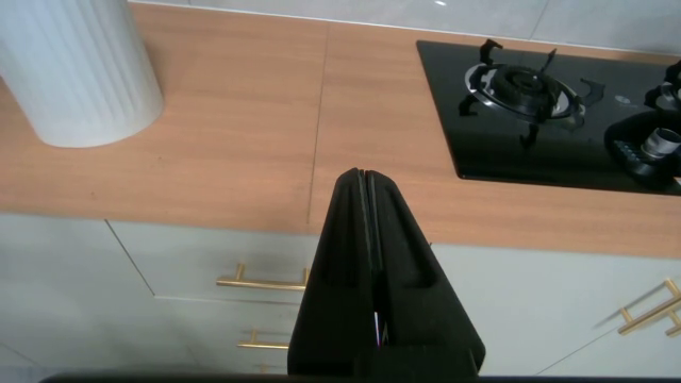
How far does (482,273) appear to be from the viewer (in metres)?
0.424

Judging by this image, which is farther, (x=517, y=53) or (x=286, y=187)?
(x=517, y=53)

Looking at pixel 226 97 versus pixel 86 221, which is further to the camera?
pixel 226 97

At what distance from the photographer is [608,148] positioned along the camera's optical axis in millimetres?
501

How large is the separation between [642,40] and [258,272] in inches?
36.67

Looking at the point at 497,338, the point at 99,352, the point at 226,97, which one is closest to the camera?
the point at 226,97

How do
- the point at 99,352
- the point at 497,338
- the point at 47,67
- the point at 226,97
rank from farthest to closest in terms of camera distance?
the point at 99,352 > the point at 497,338 > the point at 226,97 > the point at 47,67

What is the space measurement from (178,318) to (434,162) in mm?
490

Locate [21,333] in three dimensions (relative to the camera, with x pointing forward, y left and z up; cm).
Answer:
(67.5, 60.9, -26.9)

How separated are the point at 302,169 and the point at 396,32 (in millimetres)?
466

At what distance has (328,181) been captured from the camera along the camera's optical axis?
16.02 inches

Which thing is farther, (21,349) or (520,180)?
(21,349)

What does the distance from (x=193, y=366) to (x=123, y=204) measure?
626 mm

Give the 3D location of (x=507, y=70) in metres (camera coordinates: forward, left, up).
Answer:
(0.590, -0.287, 0.209)

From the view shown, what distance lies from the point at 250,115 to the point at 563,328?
602 mm

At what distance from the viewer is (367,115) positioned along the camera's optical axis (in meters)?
0.506

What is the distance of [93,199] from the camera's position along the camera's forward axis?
36.2 centimetres

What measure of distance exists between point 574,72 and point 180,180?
2.335ft

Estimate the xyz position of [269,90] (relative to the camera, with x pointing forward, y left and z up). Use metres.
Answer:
(0.530, 0.104, 0.156)

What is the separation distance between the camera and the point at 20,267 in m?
0.452

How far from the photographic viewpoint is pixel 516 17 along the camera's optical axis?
28.50 inches

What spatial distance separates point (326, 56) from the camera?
2.052 feet

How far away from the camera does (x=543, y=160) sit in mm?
466
